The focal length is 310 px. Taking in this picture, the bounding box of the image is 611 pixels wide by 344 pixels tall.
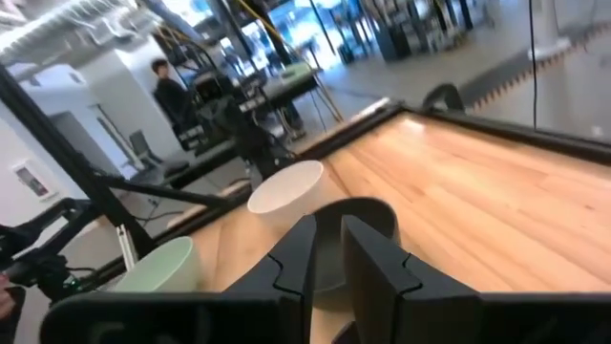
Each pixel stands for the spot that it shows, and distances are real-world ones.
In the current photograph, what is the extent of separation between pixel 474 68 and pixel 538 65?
561 millimetres

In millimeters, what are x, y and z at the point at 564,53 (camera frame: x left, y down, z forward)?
(-2109, -976, 2469)

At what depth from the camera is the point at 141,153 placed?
4.071 m

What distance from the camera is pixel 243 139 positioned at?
0.732m

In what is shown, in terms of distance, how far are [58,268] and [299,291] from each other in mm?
980

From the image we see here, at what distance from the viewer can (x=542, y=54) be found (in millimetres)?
2637

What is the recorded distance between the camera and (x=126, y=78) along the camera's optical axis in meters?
4.338

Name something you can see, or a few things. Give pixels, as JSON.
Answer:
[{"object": "person", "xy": [172, 91]}]

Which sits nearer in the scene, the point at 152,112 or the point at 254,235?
the point at 254,235

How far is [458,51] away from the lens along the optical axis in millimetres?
3633

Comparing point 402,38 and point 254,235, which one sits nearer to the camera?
point 254,235

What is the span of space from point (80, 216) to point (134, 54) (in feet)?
13.115

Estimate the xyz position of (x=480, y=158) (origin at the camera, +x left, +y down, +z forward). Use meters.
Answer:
(-0.282, -0.025, 0.489)

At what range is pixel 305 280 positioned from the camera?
0.064 m

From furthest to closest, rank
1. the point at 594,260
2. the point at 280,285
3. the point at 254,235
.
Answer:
1. the point at 254,235
2. the point at 594,260
3. the point at 280,285

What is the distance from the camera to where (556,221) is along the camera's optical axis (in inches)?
13.17

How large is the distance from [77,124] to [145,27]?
5.451ft

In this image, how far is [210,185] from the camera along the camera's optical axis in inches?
41.01
